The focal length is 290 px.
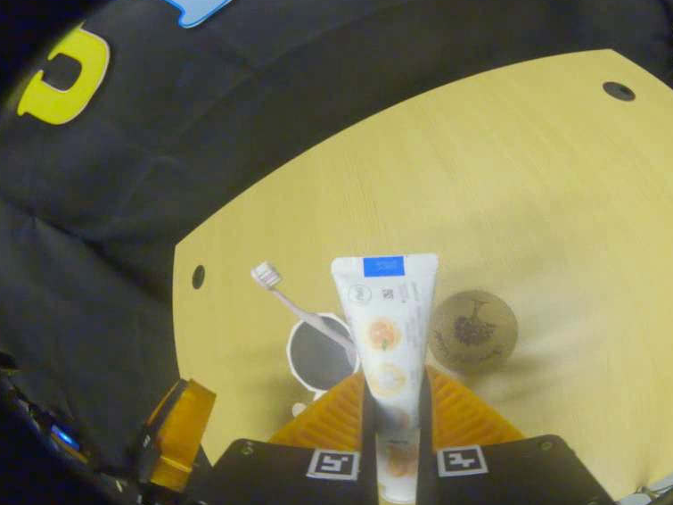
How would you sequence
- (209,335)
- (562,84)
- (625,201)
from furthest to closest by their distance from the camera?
(209,335) → (562,84) → (625,201)

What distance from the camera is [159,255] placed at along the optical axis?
2.714 ft

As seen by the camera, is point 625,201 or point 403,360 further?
point 625,201

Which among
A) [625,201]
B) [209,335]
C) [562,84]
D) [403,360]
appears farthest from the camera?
[209,335]

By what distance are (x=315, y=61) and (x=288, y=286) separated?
0.43 m

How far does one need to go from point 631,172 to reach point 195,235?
2.790 ft

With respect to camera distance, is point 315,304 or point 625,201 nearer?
point 625,201

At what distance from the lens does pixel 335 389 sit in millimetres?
122

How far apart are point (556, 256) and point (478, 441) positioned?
24.2 cm

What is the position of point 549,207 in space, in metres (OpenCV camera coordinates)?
(0.227, -0.058, 0.243)

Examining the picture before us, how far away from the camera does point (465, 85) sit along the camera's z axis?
1.216 ft

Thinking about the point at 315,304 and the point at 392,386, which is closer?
the point at 392,386

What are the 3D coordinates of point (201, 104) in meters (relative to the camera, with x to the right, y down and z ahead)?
(-0.282, -0.320, 0.446)

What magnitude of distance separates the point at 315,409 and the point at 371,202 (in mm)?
322

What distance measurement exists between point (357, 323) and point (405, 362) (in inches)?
1.12

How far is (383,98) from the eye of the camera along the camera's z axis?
483 millimetres

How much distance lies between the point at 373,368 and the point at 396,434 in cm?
4.6

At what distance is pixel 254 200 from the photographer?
0.56 meters

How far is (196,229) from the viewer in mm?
674

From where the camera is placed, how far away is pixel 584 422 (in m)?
0.14

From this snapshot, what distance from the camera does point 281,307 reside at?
0.40 metres

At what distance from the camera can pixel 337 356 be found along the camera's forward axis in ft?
0.86

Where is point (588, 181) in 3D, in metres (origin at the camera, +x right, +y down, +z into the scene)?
(0.279, -0.097, 0.220)
